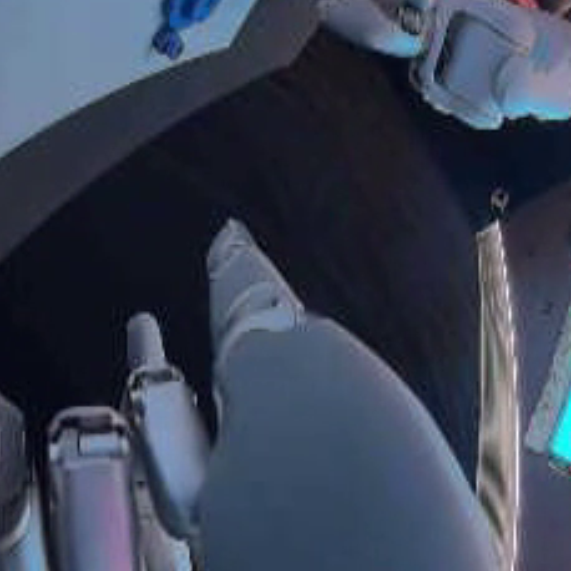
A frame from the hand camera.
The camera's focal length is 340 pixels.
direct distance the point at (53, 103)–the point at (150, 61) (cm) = 10.4
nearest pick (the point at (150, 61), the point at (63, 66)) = point at (63, 66)
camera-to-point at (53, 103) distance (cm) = 18.5
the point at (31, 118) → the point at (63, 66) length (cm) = 3.4
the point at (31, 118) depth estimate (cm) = 17.2
